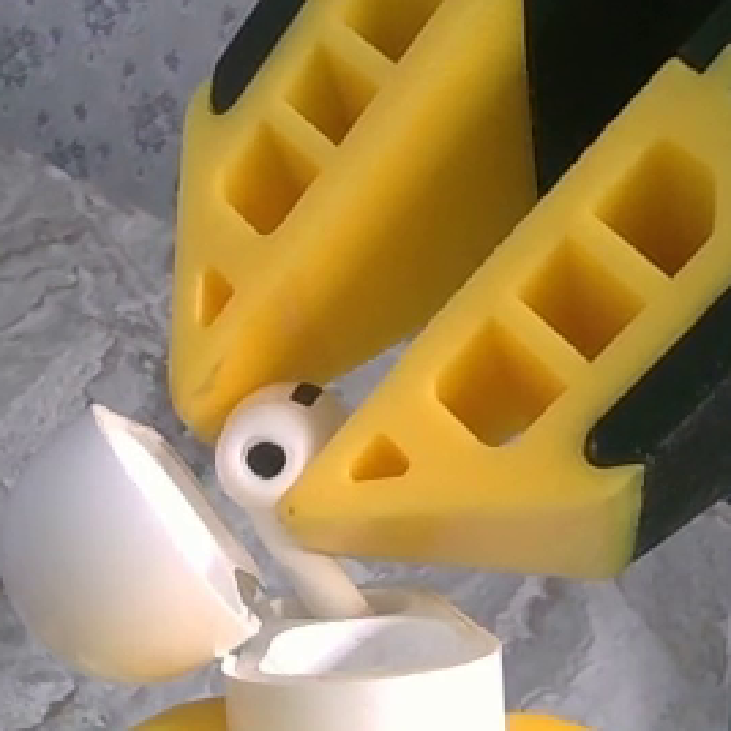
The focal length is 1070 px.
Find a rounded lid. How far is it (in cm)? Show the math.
Location: (124, 568)
Endpoints: (41, 452), (192, 667)
Span in the image = sqrt((192 - 41)^2 + (667 - 452)^2) = 263 px
True span: about 1.9 cm
Depth = focal length * true span / span in the image = 1070 * 1.9 / 263 = 7.7 cm
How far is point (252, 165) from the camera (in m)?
0.126
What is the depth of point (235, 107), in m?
0.125
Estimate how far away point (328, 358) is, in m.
0.137
